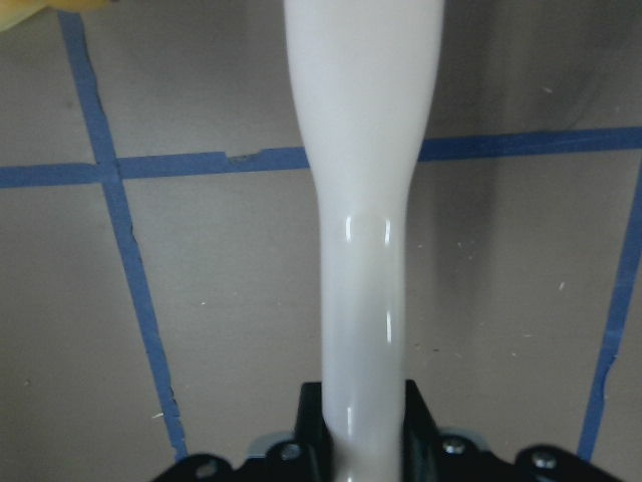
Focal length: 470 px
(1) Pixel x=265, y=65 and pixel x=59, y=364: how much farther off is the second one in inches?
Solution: Approx. 2.6 in.
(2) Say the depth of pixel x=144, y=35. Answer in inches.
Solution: Approx. 7.4 in.
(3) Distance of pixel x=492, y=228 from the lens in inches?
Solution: Approx. 8.7 in.
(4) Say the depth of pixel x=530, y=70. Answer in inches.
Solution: Approx. 7.5 in.
